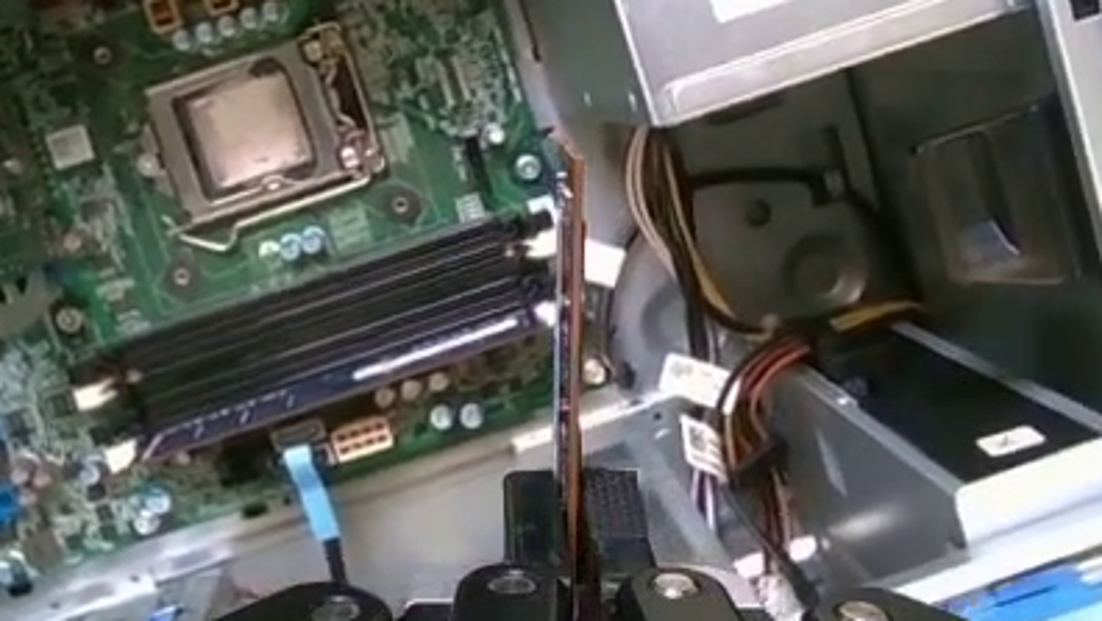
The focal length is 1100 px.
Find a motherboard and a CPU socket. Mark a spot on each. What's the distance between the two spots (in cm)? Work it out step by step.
Motherboard: pixel (132, 123), depth ≈ 35.3 cm
CPU socket: pixel (262, 132), depth ≈ 35.1 cm
Offset in the image plane ≈ 4.3 cm
Depth offset = 35.3 − 35.1 = 0.2 cm
Straight-line distance = √(offset in the image plane² + depth offset²) = √(4.3² + 0.2²) = 4.3 cm
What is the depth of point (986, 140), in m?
0.225
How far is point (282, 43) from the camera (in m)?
0.352
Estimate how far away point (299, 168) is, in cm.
35.3
